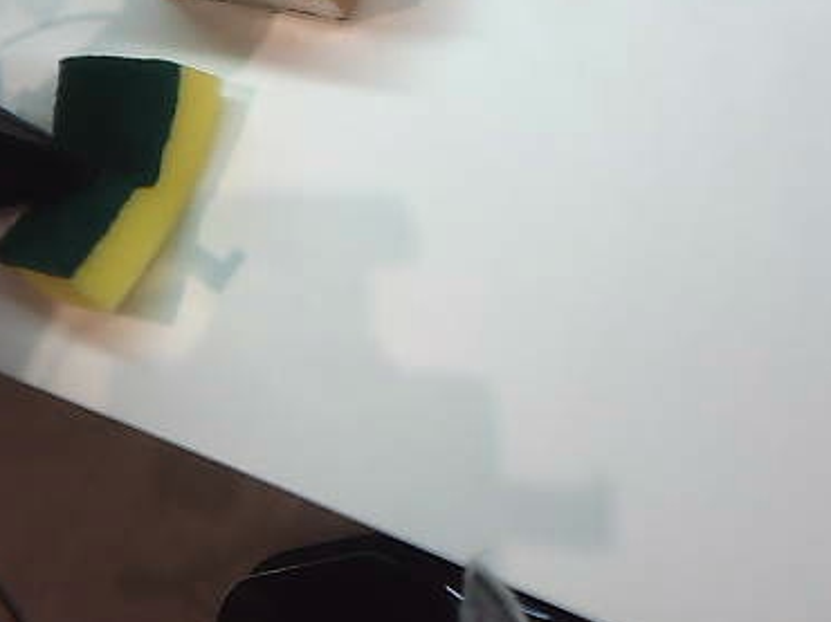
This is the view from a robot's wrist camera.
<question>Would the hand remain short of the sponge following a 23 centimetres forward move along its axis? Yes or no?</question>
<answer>yes</answer>
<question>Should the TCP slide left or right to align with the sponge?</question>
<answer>left</answer>
